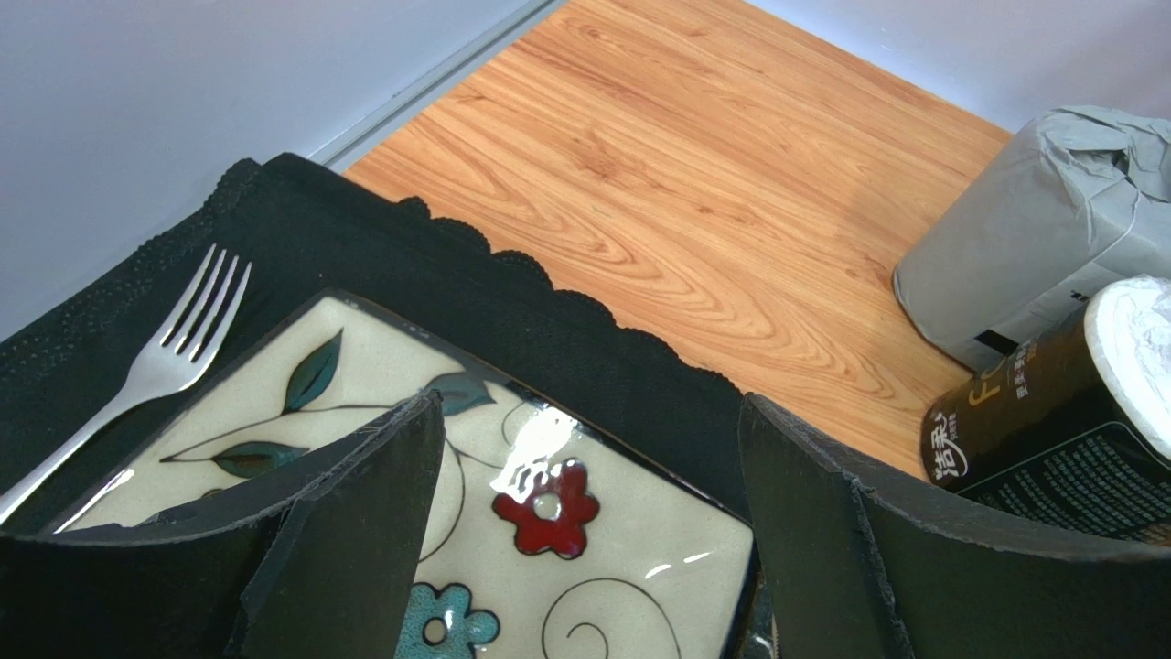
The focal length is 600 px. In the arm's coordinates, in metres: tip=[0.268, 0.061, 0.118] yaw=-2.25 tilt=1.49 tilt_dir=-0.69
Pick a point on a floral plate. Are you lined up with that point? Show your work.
Floral plate: pixel (606, 577)
Spot straight below the gripper: (541, 523)
Error right in the image ~ 0.025 m
Error up in the image ~ -0.018 m
Image right, in the arm's axes = (cos(yaw), sin(yaw)) = (cos(-2.25), sin(-2.25)) = (-0.628, -0.778)
Image up, in the arm's axes = (-sin(yaw), cos(yaw)) = (0.778, -0.628)
Move = error right * image right + error up * image up = 0.025 * (-0.628, -0.778) + (-0.018) * (0.778, -0.628) = (-0.030, -0.008) m
Target = tip + move = (0.268, 0.061) + (-0.030, -0.008) = (0.238, 0.053) m
Length of the move = sqrt((-0.030)**2 + (-0.008)**2) = 0.031 m
Lined up (within 0.02 m)? 0.031 >= 0.02, so no
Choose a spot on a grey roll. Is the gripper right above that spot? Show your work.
Grey roll: pixel (1046, 232)
Spot straight below the gripper: (541, 523)
Error right in the image ~ 0.210 m
Error up in the image ~ 0.122 m
Image right, in the arm's axes = (cos(yaw), sin(yaw)) = (cos(-2.25), sin(-2.25)) = (-0.628, -0.778)
Image up, in the arm's axes = (-sin(yaw), cos(yaw)) = (0.778, -0.628)
Move = error right * image right + error up * image up = 0.210 * (-0.628, -0.778) + 0.122 * (0.778, -0.628) = (-0.037, -0.240) m
Target = tip + move = (0.268, 0.061) + (-0.037, -0.240) = (0.231, -0.179) m
Length of the move = sqrt((-0.037)**2 + (-0.240)**2) = 0.243 m
Lined up (within 0.02 m)? 0.243 >= 0.02, so no
